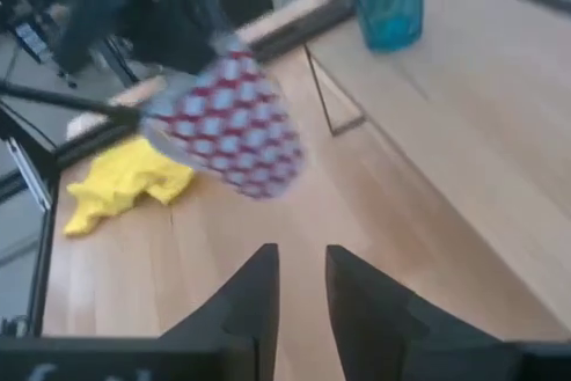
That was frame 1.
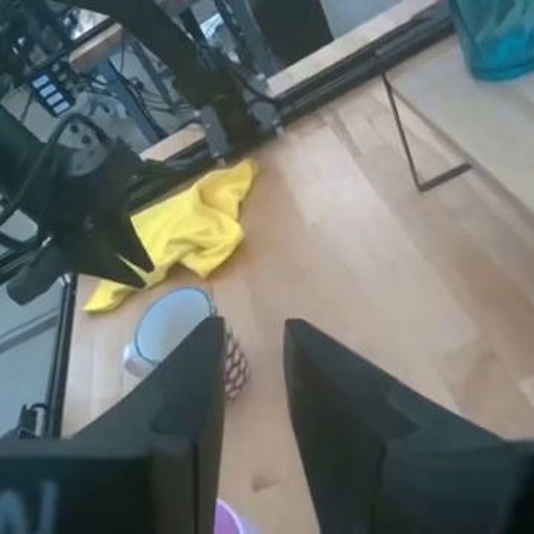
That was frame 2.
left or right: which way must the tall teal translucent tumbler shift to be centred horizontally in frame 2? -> Left.
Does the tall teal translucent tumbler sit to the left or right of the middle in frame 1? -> Right.
